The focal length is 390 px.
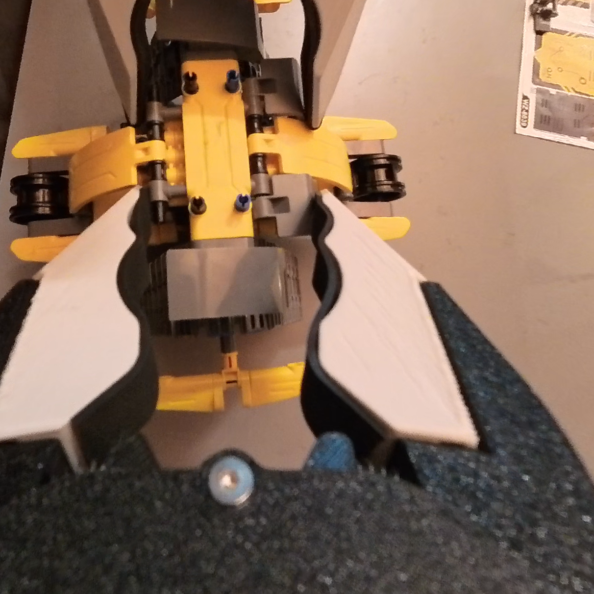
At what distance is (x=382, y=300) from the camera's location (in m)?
0.091

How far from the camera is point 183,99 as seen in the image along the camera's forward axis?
136 millimetres

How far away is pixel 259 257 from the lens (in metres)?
0.141

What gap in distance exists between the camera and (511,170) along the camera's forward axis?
303 millimetres

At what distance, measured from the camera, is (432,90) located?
0.949ft

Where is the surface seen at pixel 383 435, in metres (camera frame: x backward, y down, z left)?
(-0.072, 0.021, -0.013)

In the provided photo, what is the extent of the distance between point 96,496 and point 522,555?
5.3 centimetres

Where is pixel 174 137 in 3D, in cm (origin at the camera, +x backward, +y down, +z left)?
(-14.2, -6.4, 4.9)

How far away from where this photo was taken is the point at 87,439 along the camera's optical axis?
0.210 ft

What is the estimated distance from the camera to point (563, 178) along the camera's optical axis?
1.020 ft

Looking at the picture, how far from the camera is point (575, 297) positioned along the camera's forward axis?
1.027 feet

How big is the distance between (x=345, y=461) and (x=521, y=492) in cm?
2.4

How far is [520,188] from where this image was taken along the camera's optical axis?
304 mm

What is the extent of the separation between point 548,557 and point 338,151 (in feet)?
0.476

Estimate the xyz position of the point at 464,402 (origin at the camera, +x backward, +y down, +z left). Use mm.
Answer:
(-75, 16, -27)
